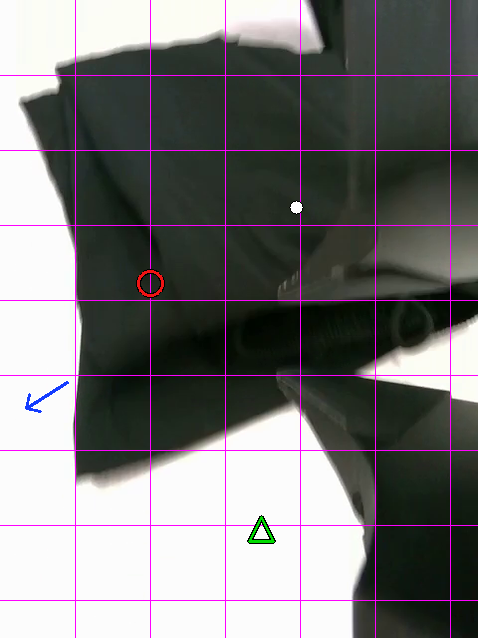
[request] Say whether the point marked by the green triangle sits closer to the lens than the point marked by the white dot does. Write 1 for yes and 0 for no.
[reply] 1
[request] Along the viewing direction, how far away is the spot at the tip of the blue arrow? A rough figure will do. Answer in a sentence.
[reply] In camera coordinates, the spot at the tip of the blue arrow has a depth of 8 inches.
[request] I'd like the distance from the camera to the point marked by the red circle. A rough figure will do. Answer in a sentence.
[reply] From where the picture was taken, the point marked by the red circle is about 9 inches away.
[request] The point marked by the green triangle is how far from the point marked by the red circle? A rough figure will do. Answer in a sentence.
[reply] A straight line from the point marked by the red circle to the point marked by the green triangle would be 6 inches long.
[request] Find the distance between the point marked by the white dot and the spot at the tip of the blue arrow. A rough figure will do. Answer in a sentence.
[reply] The point marked by the white dot and the spot at the tip of the blue arrow sit about 8 inches from each other.
